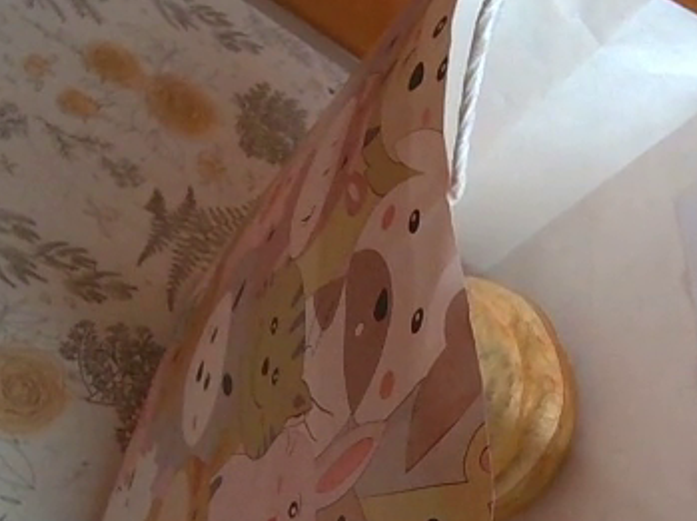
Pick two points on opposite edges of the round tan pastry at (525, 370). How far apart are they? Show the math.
Actual size ≈ 7.3 cm
Opposite edges: (516, 294), (540, 494)
Size in the image = sqrt((540 - 516)^2 + (494 - 294)^2) = 201 px
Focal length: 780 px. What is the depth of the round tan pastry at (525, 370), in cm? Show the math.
Distance = focal length * actual size / size in the image = 780 * 7.3 / 201 = 28.3 cm
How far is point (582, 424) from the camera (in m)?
0.282
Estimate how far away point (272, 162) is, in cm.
46.7
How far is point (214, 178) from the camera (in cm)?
43.8
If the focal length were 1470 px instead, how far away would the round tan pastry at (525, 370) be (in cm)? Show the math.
Distance = focal length * actual size / size in the image = 1470 * 7.3 / 201 = 53.4 cm
